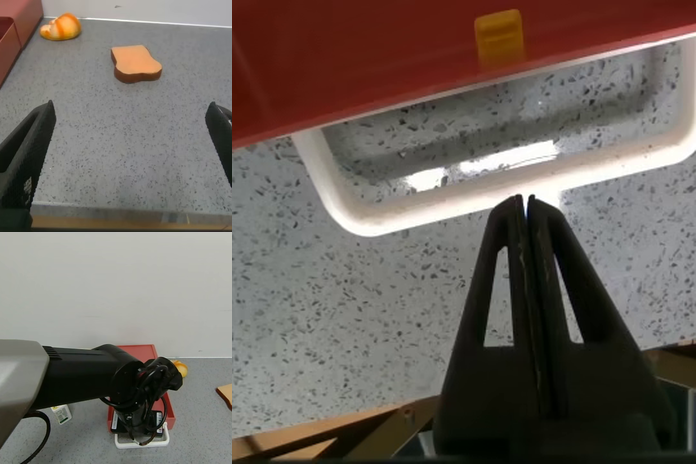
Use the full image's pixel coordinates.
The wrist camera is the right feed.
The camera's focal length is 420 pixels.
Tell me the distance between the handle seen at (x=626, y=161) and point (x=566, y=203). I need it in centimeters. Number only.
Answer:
5.1
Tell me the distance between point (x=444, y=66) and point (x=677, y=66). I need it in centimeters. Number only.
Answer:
10.2
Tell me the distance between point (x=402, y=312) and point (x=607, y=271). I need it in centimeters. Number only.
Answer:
11.4
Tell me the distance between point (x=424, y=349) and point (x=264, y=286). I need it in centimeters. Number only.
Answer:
9.2
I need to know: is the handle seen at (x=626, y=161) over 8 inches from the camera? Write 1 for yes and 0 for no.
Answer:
0
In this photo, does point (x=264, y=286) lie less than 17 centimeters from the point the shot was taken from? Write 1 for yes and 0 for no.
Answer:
0
